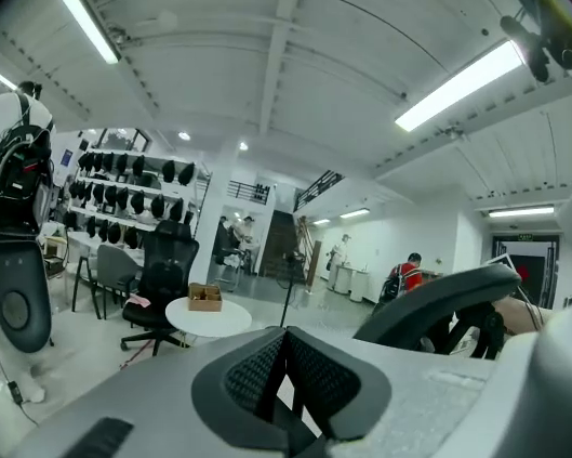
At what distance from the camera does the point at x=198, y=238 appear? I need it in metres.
2.09m

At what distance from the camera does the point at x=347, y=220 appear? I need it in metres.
5.26m

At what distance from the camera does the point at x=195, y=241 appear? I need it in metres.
1.57m

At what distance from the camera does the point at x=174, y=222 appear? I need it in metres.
1.47m

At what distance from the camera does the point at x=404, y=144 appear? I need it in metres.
1.93m

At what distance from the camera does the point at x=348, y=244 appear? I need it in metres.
4.92m

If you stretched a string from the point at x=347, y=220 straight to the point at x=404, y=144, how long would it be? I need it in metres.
3.47m

